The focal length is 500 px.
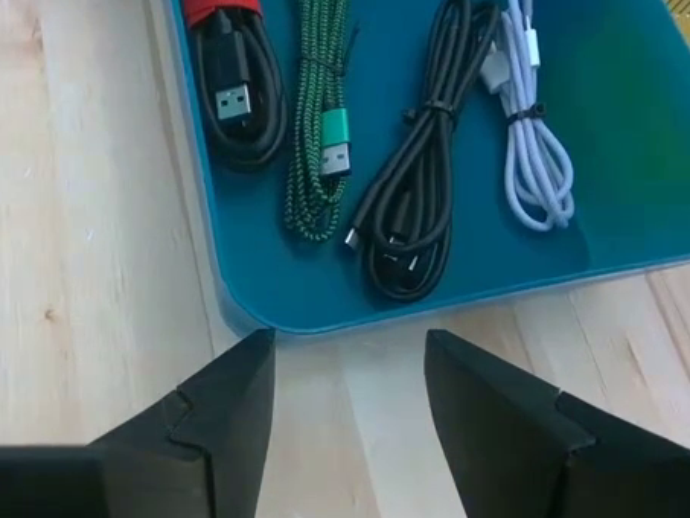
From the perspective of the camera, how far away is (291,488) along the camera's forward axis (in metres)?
0.162

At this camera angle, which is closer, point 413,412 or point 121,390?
point 121,390

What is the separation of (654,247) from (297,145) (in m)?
0.150

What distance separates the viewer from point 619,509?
5.3 cm

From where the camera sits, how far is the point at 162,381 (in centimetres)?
16.0

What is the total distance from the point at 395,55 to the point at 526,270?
118mm

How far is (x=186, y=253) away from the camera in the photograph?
0.178m

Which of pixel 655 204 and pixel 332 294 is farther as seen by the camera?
pixel 655 204

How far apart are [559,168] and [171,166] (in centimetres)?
16.8

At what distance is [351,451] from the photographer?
173 millimetres

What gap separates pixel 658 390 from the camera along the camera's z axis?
8.86 inches

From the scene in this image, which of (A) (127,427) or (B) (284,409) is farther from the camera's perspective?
(B) (284,409)

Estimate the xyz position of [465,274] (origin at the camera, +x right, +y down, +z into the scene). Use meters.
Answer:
(0.050, 0.007, 0.211)

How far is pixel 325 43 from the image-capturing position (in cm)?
21.1

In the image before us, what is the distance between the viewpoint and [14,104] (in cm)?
17.6

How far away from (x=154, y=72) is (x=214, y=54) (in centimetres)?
3.3

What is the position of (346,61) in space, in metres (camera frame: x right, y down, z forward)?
(0.000, -0.089, 0.224)

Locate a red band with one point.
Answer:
(218, 0)
